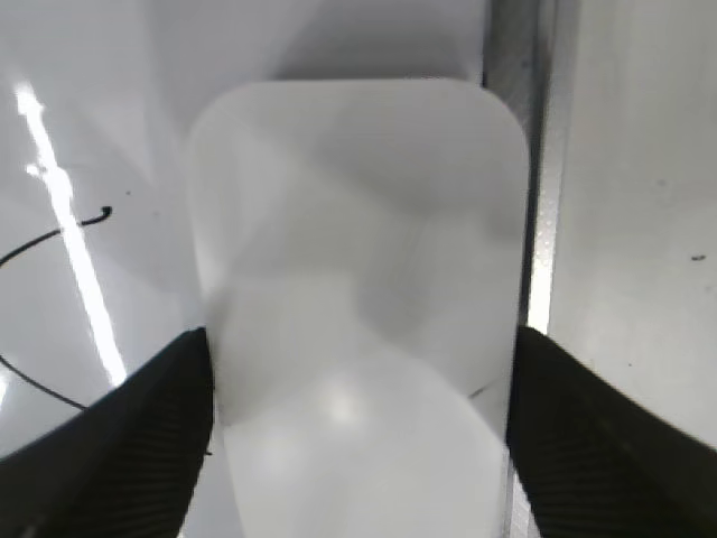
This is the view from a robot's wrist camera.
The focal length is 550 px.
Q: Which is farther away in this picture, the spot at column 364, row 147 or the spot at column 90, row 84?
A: The spot at column 90, row 84.
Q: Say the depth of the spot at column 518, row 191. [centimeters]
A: 9.6 cm.
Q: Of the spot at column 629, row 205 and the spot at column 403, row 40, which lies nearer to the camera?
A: The spot at column 403, row 40.
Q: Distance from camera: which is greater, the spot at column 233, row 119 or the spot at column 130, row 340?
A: The spot at column 130, row 340.
